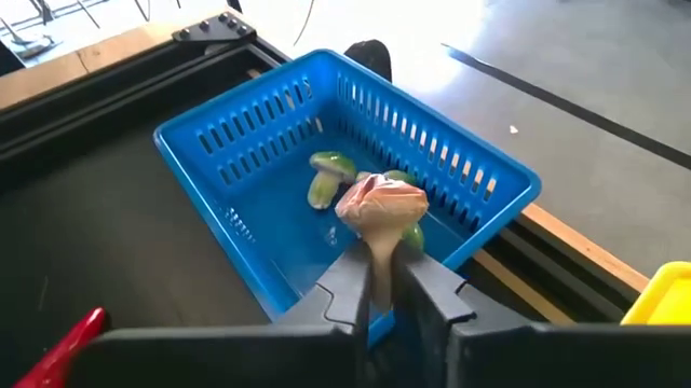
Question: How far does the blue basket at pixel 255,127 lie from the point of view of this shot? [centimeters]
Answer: Somewhere near 21.7 centimeters.

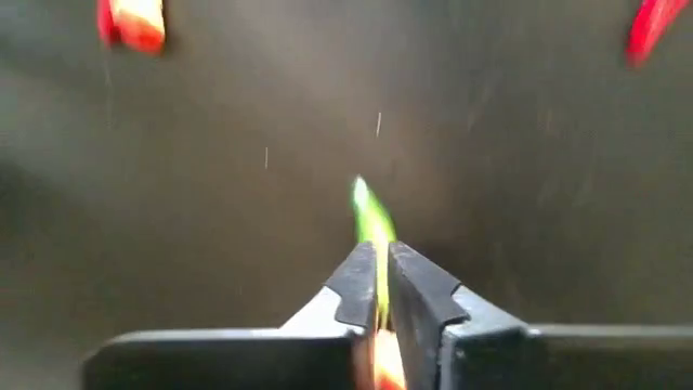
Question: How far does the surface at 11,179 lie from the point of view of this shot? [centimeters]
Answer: Somewhere near 22.4 centimeters.

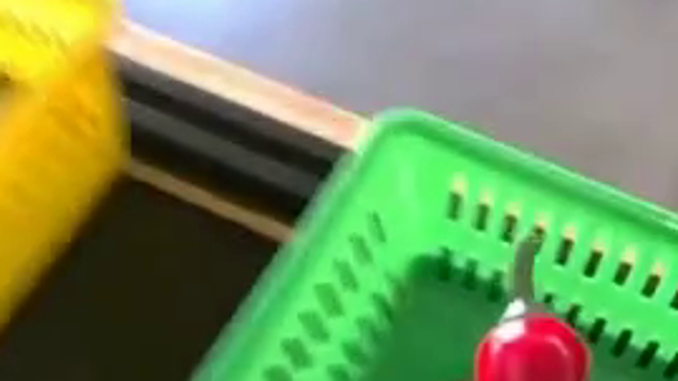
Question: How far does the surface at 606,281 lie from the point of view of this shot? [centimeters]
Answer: Somewhere near 18.0 centimeters.

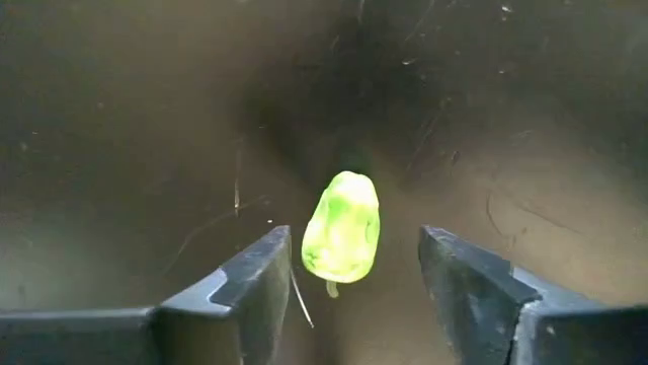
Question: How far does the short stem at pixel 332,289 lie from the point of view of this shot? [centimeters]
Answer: Somewhere near 15.8 centimeters.

